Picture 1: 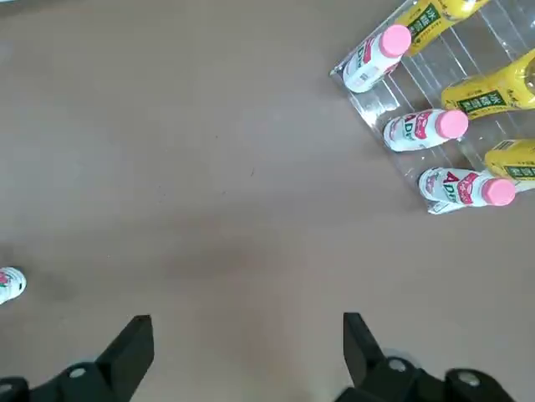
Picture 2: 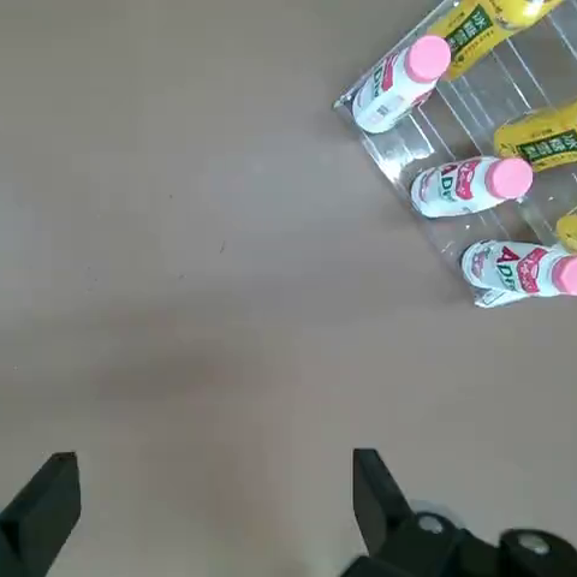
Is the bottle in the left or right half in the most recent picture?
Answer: Right.
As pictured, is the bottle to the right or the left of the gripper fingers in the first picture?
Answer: Right.
